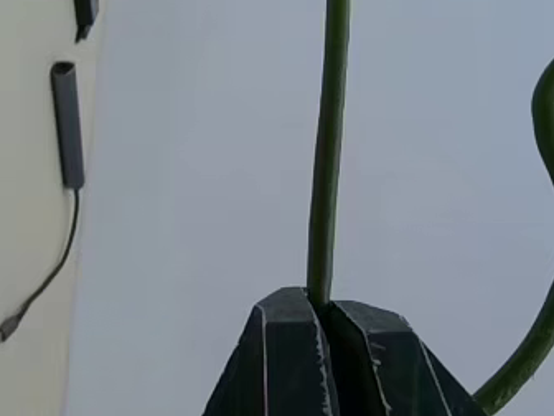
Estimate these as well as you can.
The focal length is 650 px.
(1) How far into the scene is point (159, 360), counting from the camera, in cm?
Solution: Depth: 57.2 cm.
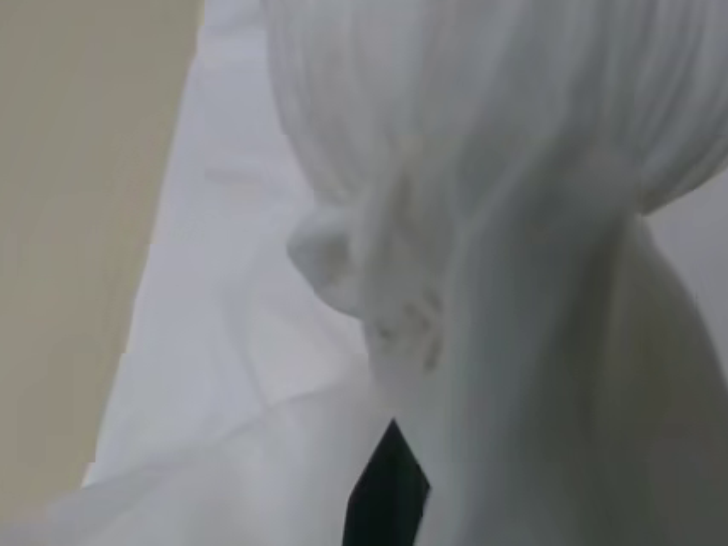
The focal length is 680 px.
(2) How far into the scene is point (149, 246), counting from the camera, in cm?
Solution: Depth: 27.0 cm.
